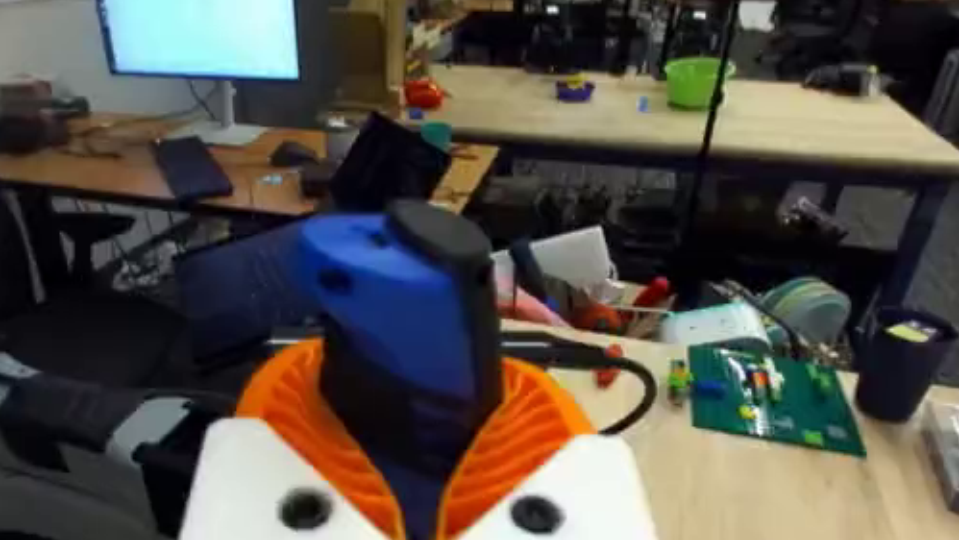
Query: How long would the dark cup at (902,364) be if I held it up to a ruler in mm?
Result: around 121 mm
